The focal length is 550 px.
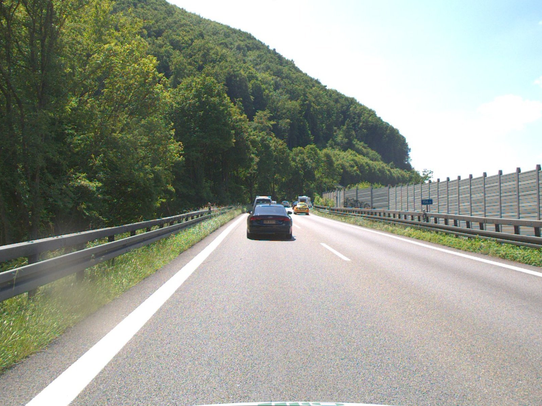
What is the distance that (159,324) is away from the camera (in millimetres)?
6892

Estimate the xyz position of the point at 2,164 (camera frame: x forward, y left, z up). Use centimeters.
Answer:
(1753, 859, 117)

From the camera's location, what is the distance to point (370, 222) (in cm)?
3639

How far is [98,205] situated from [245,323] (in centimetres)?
1710

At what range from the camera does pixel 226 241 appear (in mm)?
20862

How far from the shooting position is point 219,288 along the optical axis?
972cm

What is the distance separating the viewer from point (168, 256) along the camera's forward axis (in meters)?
13.8

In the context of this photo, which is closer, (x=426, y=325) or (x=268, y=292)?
(x=426, y=325)

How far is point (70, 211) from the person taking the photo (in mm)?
21374

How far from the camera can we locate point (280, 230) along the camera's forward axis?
840 inches

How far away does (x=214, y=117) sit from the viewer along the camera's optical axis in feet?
225

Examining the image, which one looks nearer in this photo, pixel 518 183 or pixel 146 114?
pixel 518 183

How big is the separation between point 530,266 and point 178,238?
9.69m

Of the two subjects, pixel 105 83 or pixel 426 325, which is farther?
pixel 105 83

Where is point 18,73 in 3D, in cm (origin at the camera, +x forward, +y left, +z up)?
(1878, 866, 425)

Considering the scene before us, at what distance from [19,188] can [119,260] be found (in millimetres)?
8200

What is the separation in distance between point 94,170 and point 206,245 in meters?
6.97

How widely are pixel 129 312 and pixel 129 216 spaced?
67.1ft

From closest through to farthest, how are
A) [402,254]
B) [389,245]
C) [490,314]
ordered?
[490,314], [402,254], [389,245]

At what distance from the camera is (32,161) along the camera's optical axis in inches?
743

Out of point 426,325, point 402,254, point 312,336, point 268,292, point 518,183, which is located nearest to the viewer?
point 312,336

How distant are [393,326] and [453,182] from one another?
102 feet

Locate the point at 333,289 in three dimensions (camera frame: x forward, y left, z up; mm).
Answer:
(9845, -1115, -1477)
